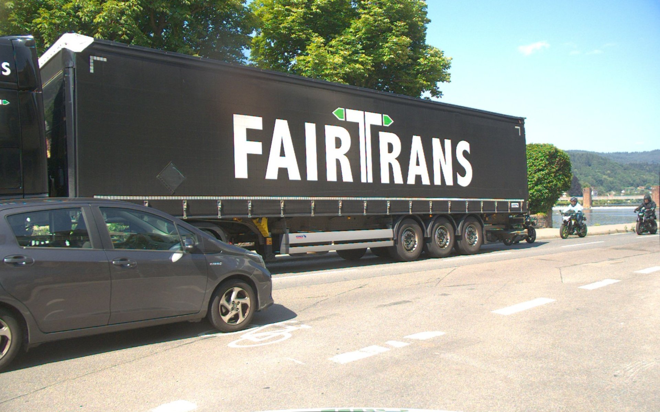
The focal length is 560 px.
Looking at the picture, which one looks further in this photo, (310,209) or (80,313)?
(310,209)

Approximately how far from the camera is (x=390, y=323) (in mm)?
6892

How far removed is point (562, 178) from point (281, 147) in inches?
886

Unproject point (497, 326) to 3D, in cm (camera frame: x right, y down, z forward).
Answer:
(195, 142, 667)

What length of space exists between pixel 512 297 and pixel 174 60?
6.96 metres

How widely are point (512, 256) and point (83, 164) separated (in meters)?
10.5

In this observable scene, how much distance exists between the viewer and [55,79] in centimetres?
941

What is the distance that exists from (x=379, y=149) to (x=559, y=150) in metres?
19.0

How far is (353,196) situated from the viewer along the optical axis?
12719 millimetres

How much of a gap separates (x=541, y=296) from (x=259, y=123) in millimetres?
6081

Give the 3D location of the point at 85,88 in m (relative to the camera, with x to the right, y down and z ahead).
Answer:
(-4.03, -1.75, 8.95)

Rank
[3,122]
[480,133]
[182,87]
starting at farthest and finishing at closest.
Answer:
1. [480,133]
2. [182,87]
3. [3,122]

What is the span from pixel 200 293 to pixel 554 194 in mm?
26580

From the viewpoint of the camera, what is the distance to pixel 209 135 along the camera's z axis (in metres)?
10.4

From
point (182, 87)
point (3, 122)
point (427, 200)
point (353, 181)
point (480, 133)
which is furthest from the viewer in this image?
point (480, 133)

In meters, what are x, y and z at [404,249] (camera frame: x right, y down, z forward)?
(1.72, 1.12, 13.81)

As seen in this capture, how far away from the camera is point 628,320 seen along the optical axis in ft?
23.0

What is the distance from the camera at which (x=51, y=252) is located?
5.20 metres

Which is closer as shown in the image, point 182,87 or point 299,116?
point 182,87

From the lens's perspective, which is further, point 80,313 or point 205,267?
point 205,267

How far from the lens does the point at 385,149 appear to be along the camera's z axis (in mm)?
13500

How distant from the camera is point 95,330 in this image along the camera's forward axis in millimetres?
5357

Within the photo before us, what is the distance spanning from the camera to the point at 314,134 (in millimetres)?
12072
